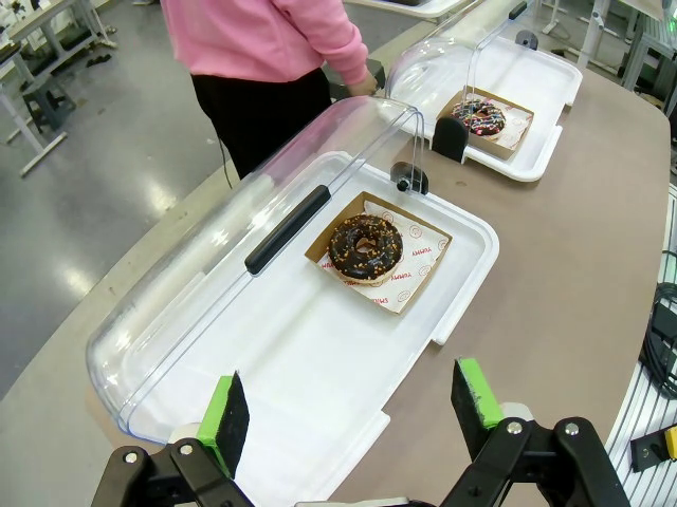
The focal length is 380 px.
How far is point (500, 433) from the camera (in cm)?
8.9
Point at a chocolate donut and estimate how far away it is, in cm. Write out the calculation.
Location: (367, 232)
Edge pixels: (337, 229), (393, 268)
Size in the image = sqrt((393 - 337)^2 + (268 - 229)^2) = 68 px
Actual size ≈ 8.9 cm
Distance from the camera = focal length * actual size / size in the image = 380 * 8.9 / 68 = 49.7 cm
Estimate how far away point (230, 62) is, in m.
0.61
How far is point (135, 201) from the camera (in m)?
1.92
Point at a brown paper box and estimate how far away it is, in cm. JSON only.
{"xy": [478, 142], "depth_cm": 56.5}
